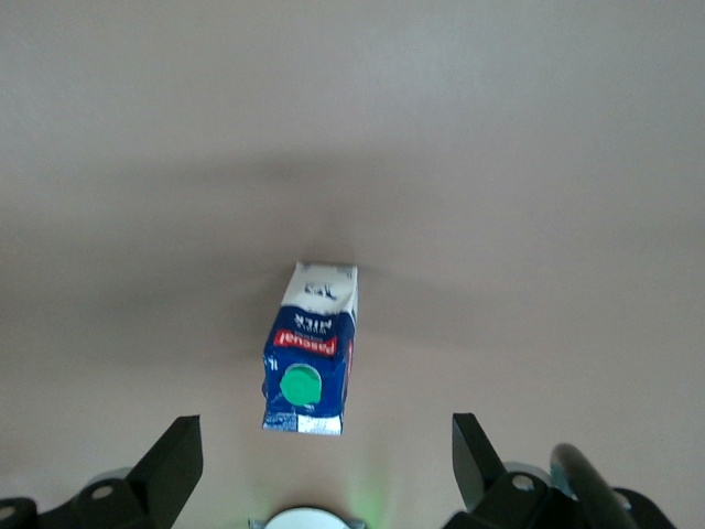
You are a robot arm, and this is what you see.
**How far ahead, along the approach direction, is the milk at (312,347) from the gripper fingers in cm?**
Around 20.1 cm to go.

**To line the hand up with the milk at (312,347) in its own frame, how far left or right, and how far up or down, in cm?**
Go 2.4 cm to the left and 3.4 cm down.

